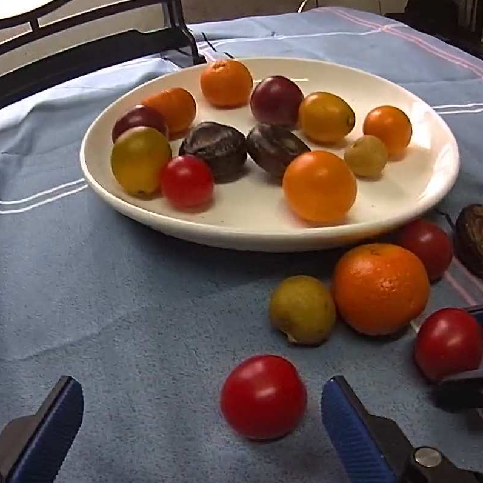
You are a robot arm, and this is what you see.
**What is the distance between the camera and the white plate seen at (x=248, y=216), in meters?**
0.201 m

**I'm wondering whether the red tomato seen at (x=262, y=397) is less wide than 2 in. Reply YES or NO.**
YES

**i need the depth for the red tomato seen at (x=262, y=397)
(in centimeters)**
11.7 cm

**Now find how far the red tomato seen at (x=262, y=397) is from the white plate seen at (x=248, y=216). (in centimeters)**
11.2 cm

